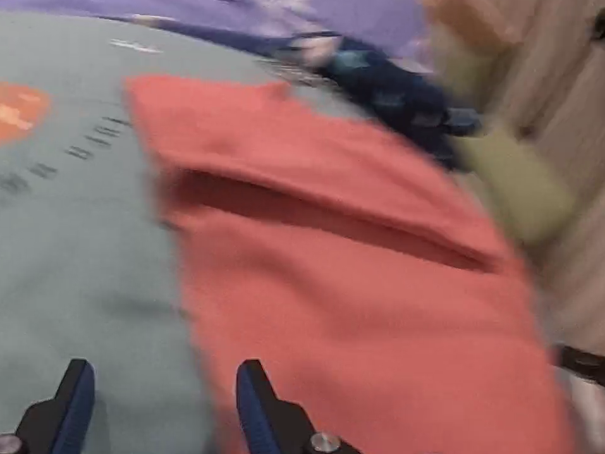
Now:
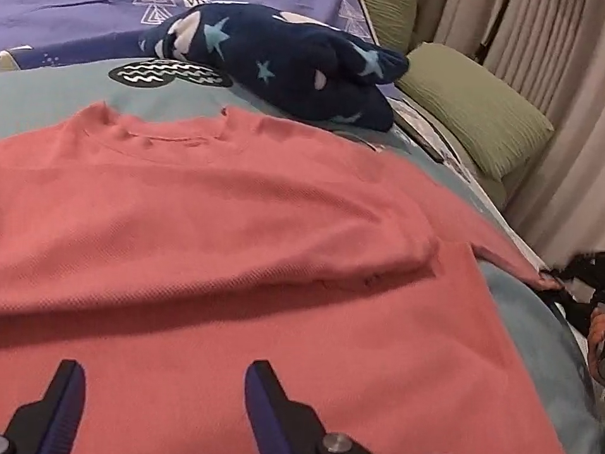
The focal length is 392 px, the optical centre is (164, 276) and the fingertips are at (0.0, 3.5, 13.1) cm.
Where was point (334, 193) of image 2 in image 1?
[440, 199]
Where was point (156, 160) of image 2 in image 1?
[333, 139]
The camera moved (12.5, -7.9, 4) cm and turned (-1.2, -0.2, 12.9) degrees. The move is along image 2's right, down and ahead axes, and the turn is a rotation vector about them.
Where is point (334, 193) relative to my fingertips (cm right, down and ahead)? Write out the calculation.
In image 1: (440, 199)
Lens distortion: too large to triangulate
Depth by eye ≈ 26.6 cm
Right of the camera ≈ 12.6 cm
Down from the camera ≈ -6.1 cm
Offset = (right, down, depth) − fingertips = (12.6, -6.1, 26.6) − (0.0, 3.5, 13.1) = (12.6, -9.6, 13.5) cm
Would the fingertips close on that exact spot? no
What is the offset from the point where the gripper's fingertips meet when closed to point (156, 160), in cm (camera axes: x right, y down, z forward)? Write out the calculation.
In image 1: (333, 139)
Lens distortion: too large to triangulate
Depth by eye ≈ 26.8 cm
Right of the camera ≈ -0.6 cm
Down from the camera ≈ -8.1 cm
Offset = (right, down, depth) − fingertips = (-0.6, -8.1, 26.8) − (0.0, 3.5, 13.1) = (-0.6, -11.6, 13.7) cm
Would the fingertips close on that exact spot? no
